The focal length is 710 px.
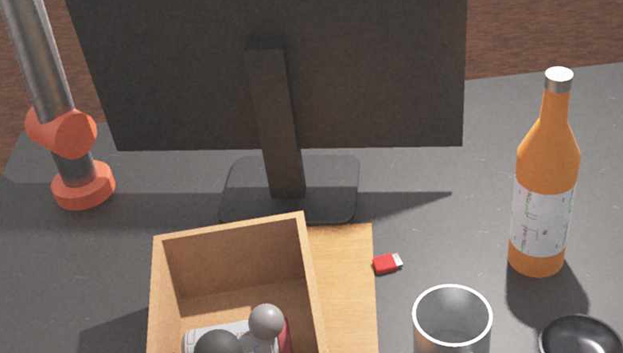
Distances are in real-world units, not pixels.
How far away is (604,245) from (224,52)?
605mm

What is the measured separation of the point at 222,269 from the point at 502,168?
0.49 m

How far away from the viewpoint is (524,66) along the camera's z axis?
280.1cm

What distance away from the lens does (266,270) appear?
99.4cm

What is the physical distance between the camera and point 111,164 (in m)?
1.28

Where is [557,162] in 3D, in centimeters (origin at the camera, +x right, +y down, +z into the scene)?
(29.6, -1.6, 85.4)

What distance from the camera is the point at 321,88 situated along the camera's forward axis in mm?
1032

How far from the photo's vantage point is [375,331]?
931 mm

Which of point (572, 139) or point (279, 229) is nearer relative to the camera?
point (572, 139)

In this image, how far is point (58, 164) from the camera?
115.7cm

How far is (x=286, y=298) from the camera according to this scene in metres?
0.99

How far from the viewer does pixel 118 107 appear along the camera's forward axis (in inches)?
43.22

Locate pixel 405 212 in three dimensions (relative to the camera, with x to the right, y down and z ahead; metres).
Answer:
(0.146, 0.056, 1.104)

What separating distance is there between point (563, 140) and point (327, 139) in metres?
0.37

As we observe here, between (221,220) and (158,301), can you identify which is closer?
(158,301)

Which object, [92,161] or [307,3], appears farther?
[92,161]

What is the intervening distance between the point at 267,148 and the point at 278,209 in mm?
104
